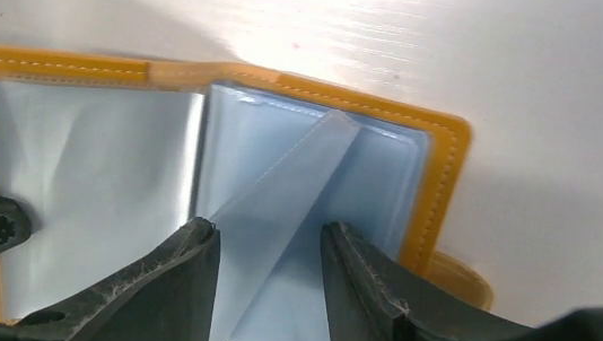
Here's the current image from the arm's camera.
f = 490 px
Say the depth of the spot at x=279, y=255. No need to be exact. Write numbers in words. sixteen centimetres
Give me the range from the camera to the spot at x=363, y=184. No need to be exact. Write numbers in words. fifteen centimetres
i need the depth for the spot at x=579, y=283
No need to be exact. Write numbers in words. fourteen centimetres
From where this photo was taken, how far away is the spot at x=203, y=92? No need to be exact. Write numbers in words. fifteen centimetres
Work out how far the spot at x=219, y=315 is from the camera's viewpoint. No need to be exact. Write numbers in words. seventeen centimetres
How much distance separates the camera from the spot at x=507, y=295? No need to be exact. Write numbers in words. fifteen centimetres
